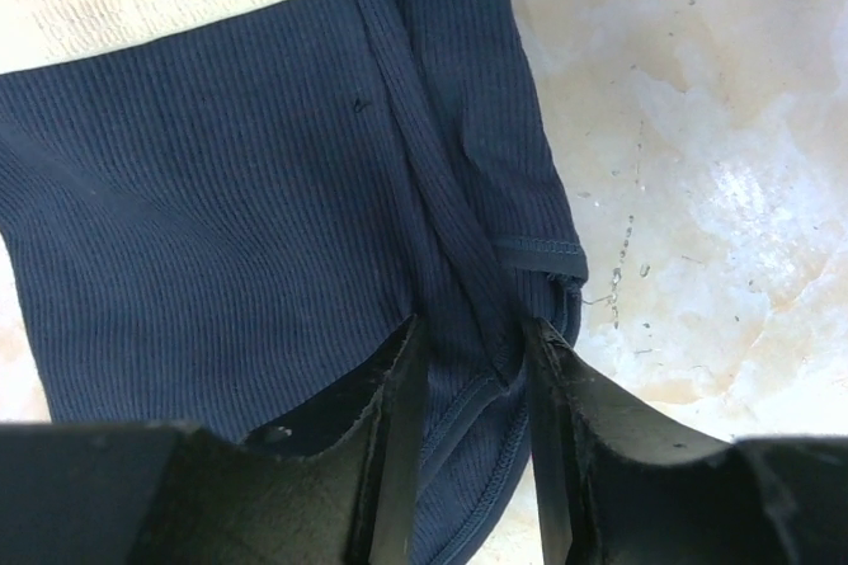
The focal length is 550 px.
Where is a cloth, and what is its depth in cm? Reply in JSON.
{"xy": [262, 177], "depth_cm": 13.9}
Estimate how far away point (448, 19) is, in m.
0.132
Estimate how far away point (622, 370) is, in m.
0.159
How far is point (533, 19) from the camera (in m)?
0.139
